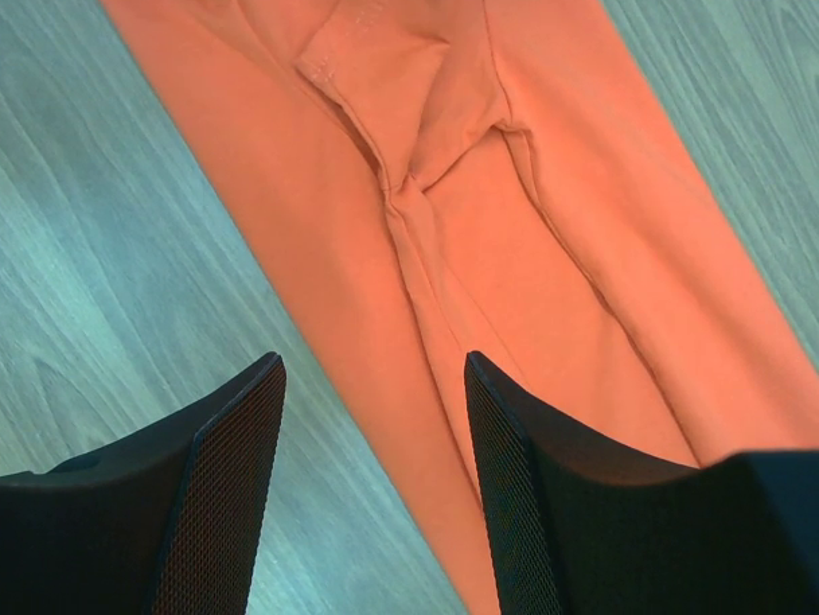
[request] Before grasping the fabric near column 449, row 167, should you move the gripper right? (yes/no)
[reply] Yes.
